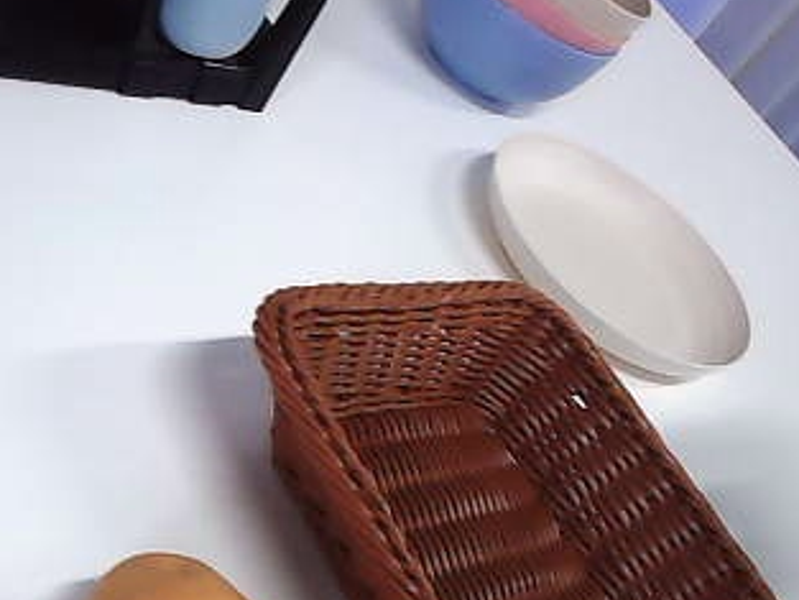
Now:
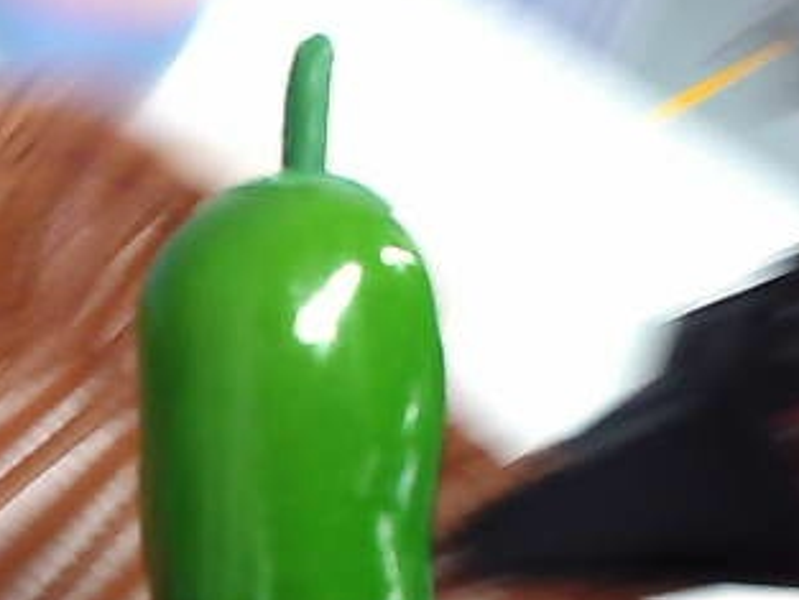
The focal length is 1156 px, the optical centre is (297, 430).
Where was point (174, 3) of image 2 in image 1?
[597, 55]
